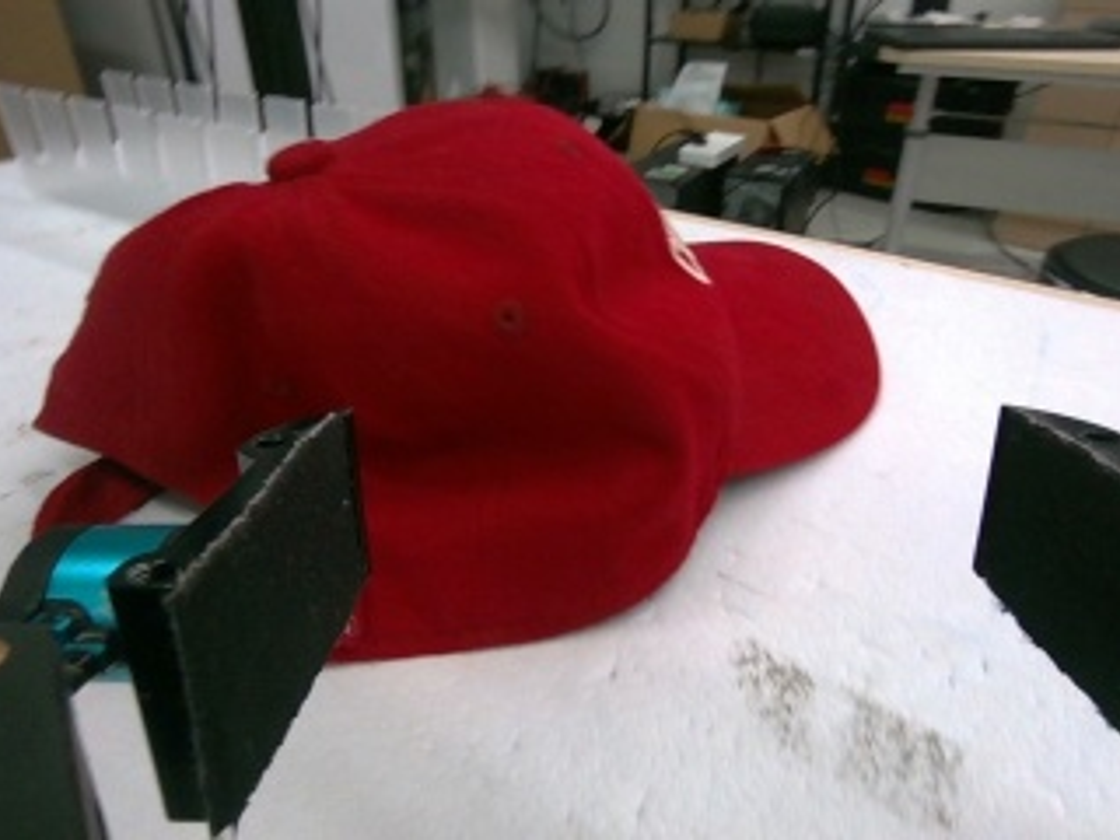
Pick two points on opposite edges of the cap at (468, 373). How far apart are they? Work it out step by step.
Real span ≈ 14.7 cm
Opposite edges: (346, 656), (576, 126)
Apparent span = √((576 - 346)² + (656 - 126)²) = 578 px
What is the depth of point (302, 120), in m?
0.390
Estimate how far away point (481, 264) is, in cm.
16.2
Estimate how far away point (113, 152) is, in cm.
40.8
